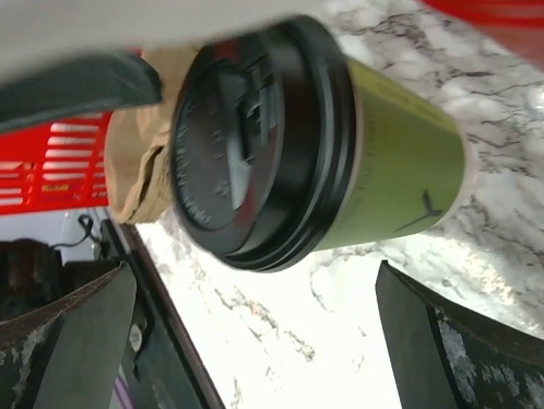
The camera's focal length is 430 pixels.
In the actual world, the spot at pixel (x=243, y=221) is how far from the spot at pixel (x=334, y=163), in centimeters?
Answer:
It comes to 3.3 cm.
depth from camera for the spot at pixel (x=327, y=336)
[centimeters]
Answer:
26.4 cm or so.
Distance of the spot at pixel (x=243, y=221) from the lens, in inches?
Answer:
Depth: 5.2 in.
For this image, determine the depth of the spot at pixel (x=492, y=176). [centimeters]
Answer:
19.1 cm or so.
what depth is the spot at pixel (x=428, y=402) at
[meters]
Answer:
The spot at pixel (x=428, y=402) sits about 0.100 m away.
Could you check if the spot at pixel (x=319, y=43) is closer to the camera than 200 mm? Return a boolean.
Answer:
True
